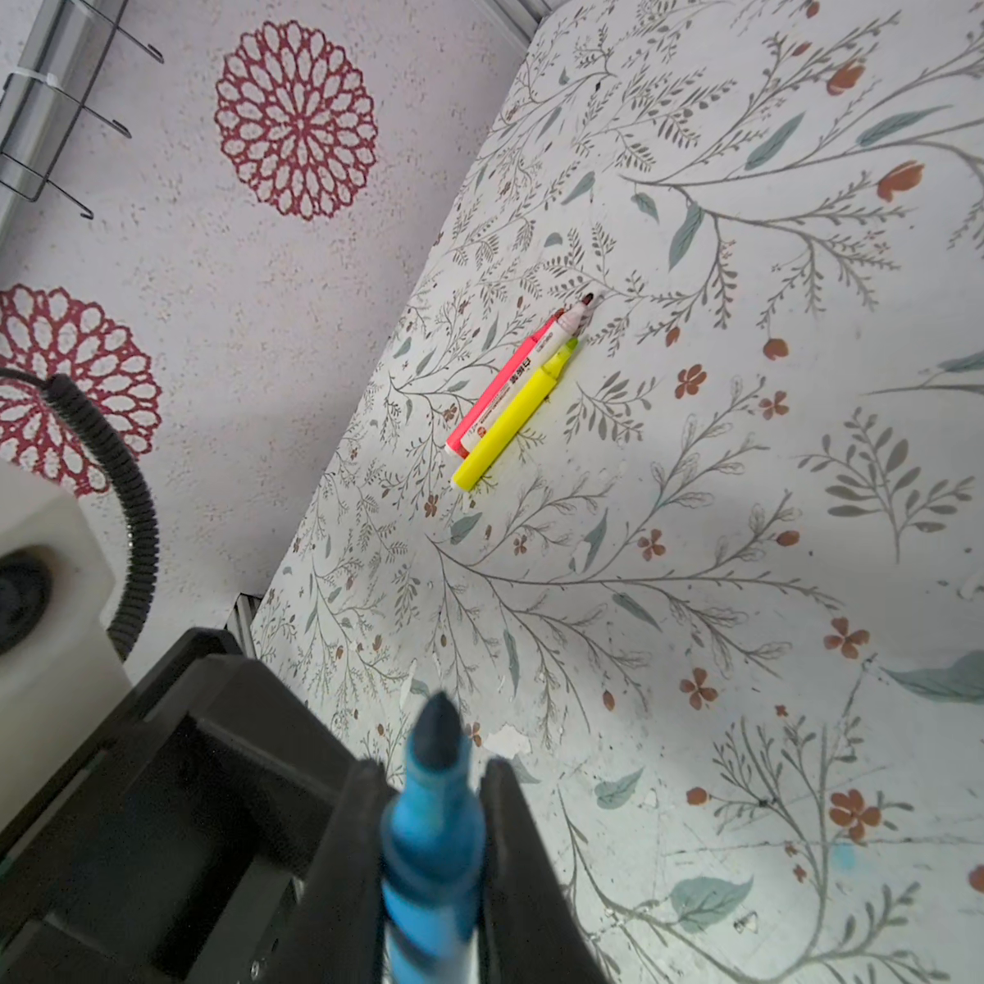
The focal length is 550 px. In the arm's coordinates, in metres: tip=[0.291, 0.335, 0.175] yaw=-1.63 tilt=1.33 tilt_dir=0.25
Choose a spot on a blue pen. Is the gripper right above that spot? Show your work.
Blue pen: pixel (431, 828)
Going straight down, the gripper lands at: (428, 791)
Offset right in the image ≈ 0.022 m
Offset up in the image ≈ -0.010 m
Image right, in the arm's axes = (cos(yaw), sin(yaw)) = (cos(-1.63), sin(-1.63)) = (-0.059, -0.998)
Image up, in the arm's axes = (-sin(yaw), cos(yaw)) = (0.998, -0.059)
Move = offset right · image right + offset up · image up = 0.022 · (-0.059, -0.998) + (-0.010) · (0.998, -0.059) = (-0.011, -0.021) m
Goal = tip + move = (0.291, 0.335) + (-0.011, -0.021) = (0.280, 0.314) m
Distance to move = √((-0.011)² + (-0.021)²) = 0.024 m
Lined up (within 0.02 m)? 0.024 ≥ 0.02, so no
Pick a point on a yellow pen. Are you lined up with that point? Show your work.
Yellow pen: pixel (546, 377)
Going straight down, the gripper lands at: (428, 791)
Offset right in the image ≈ -0.047 m (measured parallel to the ground, though from here the point appears right of the landing spot)
Offset up in the image ≈ 0.247 m
Image right, in the arm's axes = (cos(yaw), sin(yaw)) = (cos(-1.63), sin(-1.63)) = (-0.059, -0.998)
Image up, in the arm's axes = (-sin(yaw), cos(yaw)) = (0.998, -0.059)
Move = offset right · image right + offset up · image up = -0.047 · (-0.059, -0.998) + 0.247 · (0.998, -0.059) = (0.249, 0.032) m
Goal = tip + move = (0.291, 0.335) + (0.249, 0.032) = (0.540, 0.367) m
Distance to move = √(0.249² + 0.032²) = 0.251 m
Lined up (within 0.02 m)? 0.251 ≥ 0.02, so no
